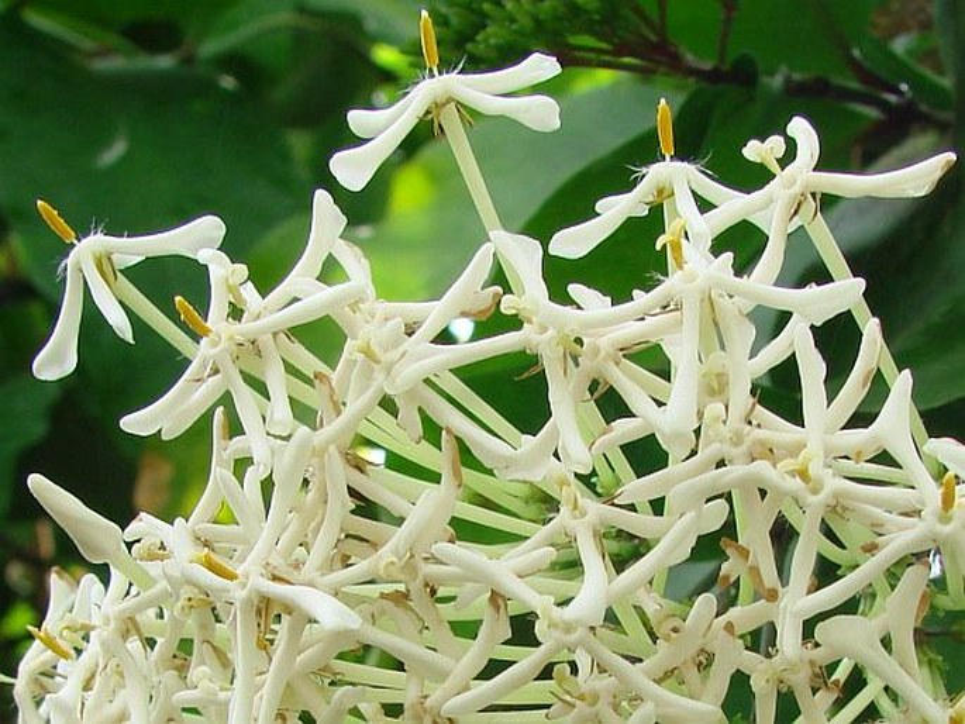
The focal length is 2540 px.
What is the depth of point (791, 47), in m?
0.139
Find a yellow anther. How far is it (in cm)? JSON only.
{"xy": [428, 41], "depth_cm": 10.0}
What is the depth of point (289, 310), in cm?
9.7
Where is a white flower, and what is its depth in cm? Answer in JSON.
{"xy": [234, 354], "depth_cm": 9.8}
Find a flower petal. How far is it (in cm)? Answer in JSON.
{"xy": [165, 241], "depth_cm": 10.2}
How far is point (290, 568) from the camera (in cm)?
9.4
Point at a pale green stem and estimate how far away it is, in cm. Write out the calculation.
Location: (864, 317)
Edges: (813, 219), (937, 472)
Size in the image = √((937 − 813)² + (472 − 219)²) = 282 px
Actual size ≈ 1.1 cm
Distance from the camera = focal length × actual size / size in the image = 2540 × 1.1 / 282 = 9.9 cm
